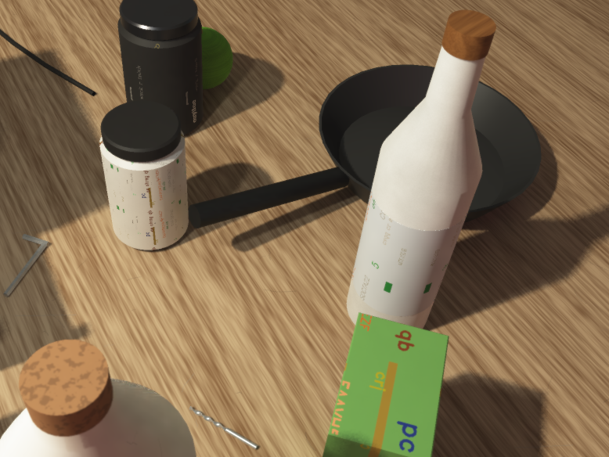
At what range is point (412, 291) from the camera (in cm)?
58.9

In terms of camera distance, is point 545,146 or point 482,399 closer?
point 482,399

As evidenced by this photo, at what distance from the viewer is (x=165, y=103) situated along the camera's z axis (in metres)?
0.753

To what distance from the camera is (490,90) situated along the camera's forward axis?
0.837 m

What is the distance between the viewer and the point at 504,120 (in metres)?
0.825

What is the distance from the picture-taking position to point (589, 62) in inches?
38.25

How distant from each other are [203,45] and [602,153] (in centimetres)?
47.8

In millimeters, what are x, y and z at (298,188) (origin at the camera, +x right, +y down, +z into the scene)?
(-6, -38, 689)

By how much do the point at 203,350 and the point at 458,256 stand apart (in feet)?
0.890

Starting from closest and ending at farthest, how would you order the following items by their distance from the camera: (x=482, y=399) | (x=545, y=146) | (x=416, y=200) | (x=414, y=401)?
(x=414, y=401) < (x=416, y=200) < (x=482, y=399) < (x=545, y=146)

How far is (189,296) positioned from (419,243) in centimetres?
22.8

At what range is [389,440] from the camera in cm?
41.5

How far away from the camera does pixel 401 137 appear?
0.509 meters

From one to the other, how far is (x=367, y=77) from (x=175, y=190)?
30.6 centimetres

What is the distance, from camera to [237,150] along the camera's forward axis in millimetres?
794

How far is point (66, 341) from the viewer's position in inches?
10.24

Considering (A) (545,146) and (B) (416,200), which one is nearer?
(B) (416,200)

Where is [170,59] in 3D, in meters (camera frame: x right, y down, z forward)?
(-0.133, -0.167, 0.715)

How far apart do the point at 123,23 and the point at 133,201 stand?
193 mm

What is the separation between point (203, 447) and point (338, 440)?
0.182m

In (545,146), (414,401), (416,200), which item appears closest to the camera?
(414,401)

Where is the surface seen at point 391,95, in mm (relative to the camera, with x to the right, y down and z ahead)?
(104, -159, 858)
